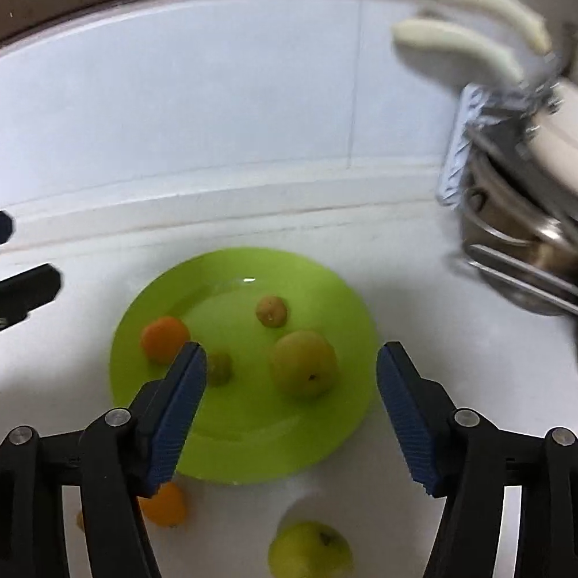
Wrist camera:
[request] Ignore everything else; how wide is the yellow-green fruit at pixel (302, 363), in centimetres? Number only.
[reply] 4.9
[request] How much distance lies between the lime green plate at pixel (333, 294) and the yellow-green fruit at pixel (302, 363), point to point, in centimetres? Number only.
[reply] 9.2
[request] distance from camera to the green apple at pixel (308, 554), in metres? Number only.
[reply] 0.141
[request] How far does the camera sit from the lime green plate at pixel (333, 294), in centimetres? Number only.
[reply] 30.8
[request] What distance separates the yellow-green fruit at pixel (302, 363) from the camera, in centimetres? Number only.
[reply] 23.0
